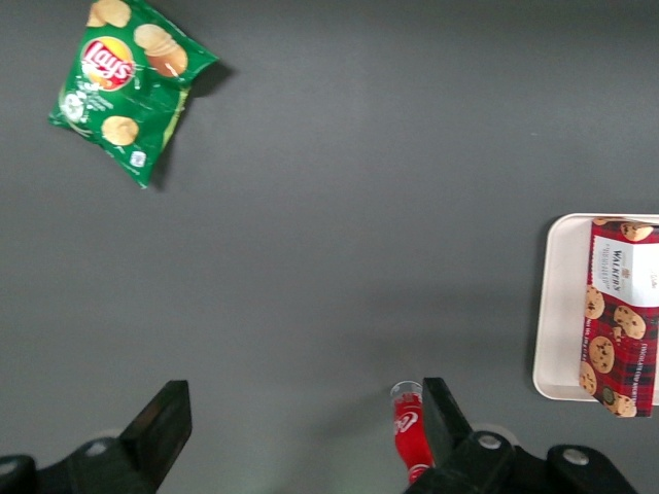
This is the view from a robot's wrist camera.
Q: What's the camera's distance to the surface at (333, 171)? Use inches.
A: Looks like 21.7 in.
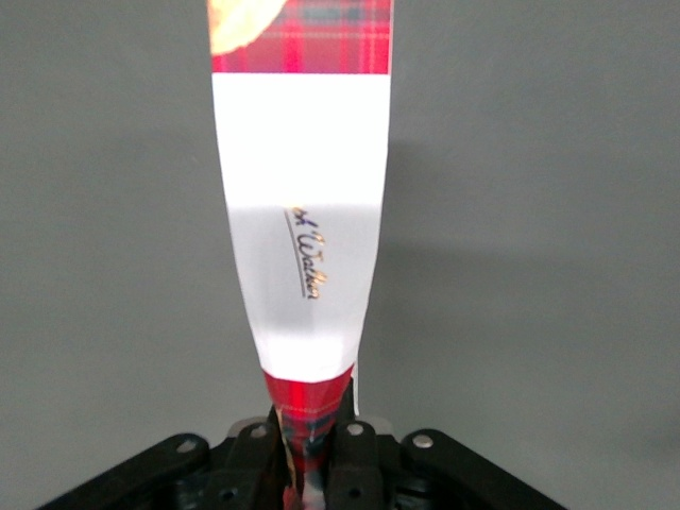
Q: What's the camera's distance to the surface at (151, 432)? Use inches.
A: Looks like 14.5 in.
